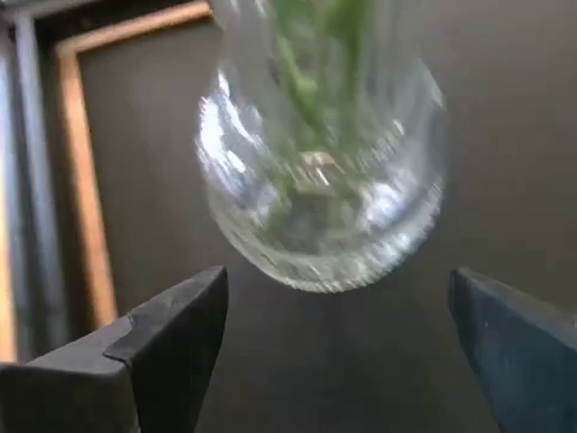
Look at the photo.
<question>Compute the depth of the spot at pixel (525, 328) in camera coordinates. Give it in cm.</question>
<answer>approximately 7.2 cm</answer>
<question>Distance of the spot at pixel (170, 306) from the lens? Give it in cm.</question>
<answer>approximately 7.9 cm</answer>
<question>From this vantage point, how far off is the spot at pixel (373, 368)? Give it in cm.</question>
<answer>approximately 14.6 cm</answer>
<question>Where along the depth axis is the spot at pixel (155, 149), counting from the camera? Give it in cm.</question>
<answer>approximately 19.3 cm</answer>
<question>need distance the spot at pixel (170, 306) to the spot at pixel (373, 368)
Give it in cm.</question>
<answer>approximately 9.6 cm</answer>
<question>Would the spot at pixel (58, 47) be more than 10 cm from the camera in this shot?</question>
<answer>yes</answer>
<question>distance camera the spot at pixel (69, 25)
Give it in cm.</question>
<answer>approximately 21.8 cm</answer>
